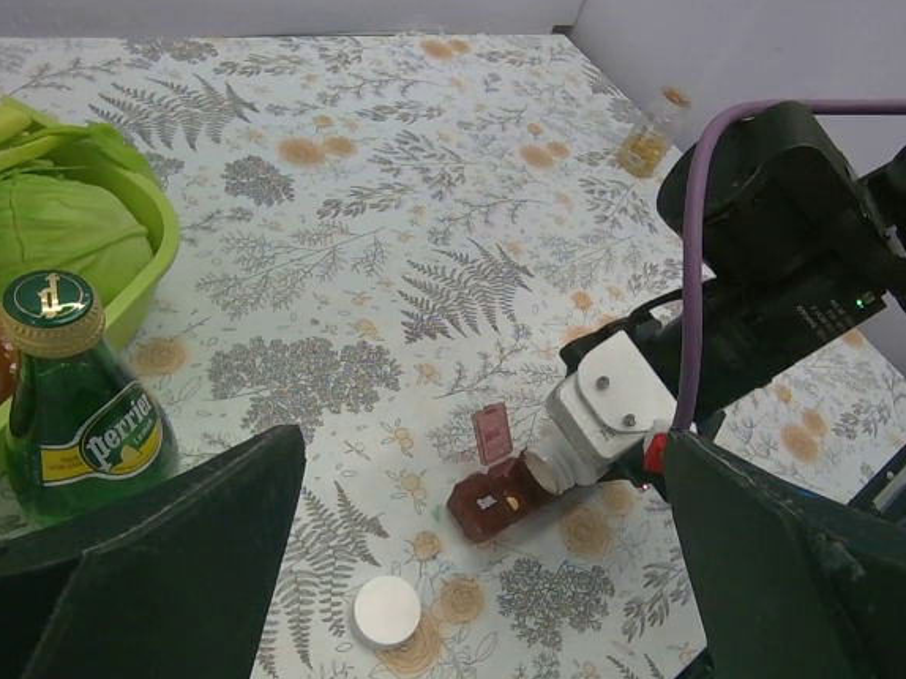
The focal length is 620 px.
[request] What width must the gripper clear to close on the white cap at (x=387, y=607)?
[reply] To grasp the white cap at (x=387, y=607), the gripper must open about 0.038 metres.
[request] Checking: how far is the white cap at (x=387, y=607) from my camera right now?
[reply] Measured from the camera, the white cap at (x=387, y=607) is 0.351 metres away.
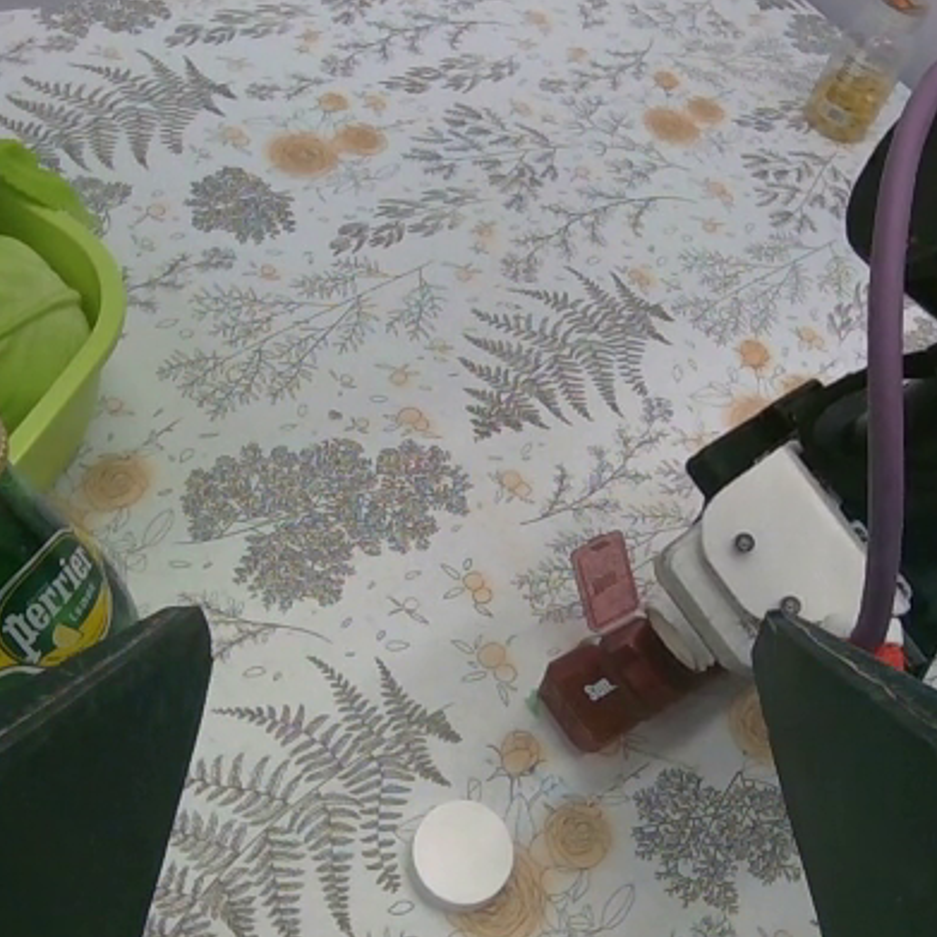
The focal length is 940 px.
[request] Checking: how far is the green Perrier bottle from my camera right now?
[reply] Measured from the camera, the green Perrier bottle is 0.241 metres away.
